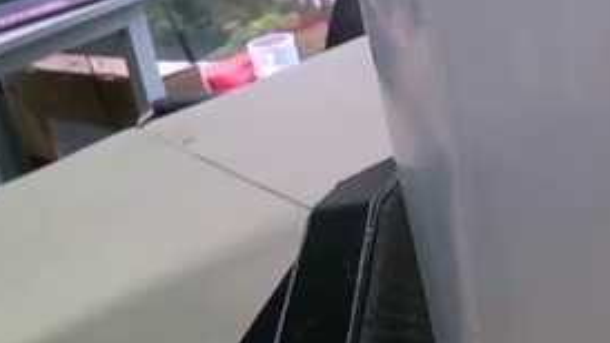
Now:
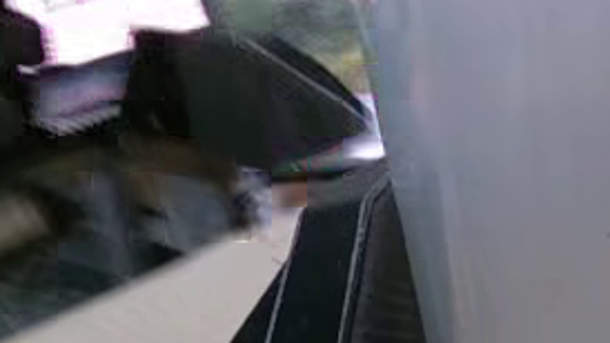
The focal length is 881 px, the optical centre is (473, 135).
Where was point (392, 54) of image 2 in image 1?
moved
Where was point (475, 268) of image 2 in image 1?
moved
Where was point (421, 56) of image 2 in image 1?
moved
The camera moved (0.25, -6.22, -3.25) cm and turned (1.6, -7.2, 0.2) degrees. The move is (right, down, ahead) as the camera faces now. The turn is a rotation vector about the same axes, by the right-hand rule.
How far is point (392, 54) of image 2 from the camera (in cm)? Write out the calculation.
In image 1: it moved, so can't triangulate
Estimated depth ≈ 8.0 cm
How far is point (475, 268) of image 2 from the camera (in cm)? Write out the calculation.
In image 1: it moved, so can't triangulate
Estimated depth ≈ 8.3 cm
